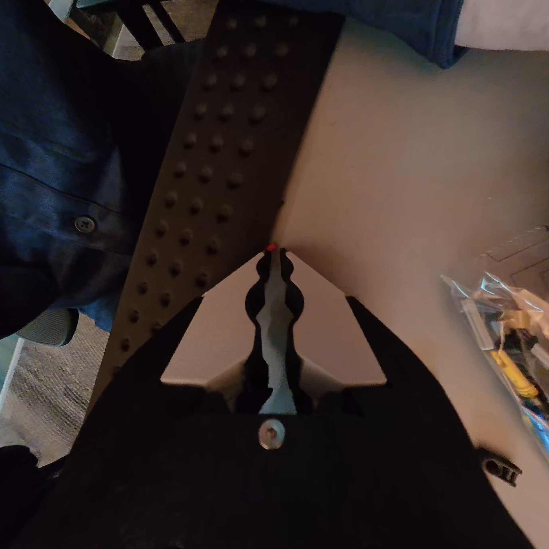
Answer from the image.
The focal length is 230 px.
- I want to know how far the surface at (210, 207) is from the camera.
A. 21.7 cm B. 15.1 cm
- B. 15.1 cm
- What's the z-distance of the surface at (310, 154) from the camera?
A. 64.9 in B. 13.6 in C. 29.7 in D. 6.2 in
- D. 6.2 in
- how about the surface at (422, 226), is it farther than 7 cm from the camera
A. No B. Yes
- B. Yes
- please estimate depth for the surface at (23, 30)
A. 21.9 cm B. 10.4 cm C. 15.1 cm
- C. 15.1 cm
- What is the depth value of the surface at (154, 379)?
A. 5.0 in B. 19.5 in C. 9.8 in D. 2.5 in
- D. 2.5 in
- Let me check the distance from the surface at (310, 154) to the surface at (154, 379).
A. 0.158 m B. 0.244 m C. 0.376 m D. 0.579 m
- A. 0.158 m
